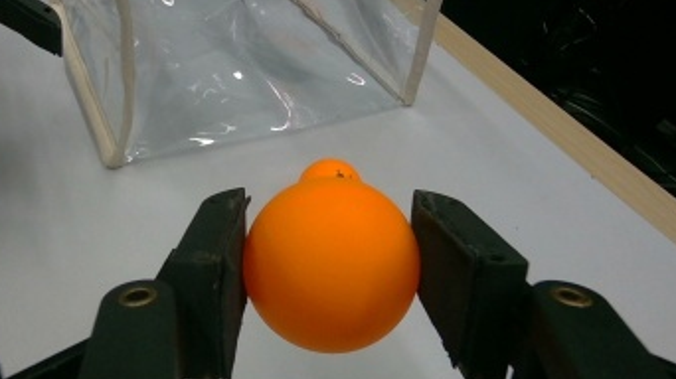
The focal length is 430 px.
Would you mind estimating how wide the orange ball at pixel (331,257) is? 3.6 cm.
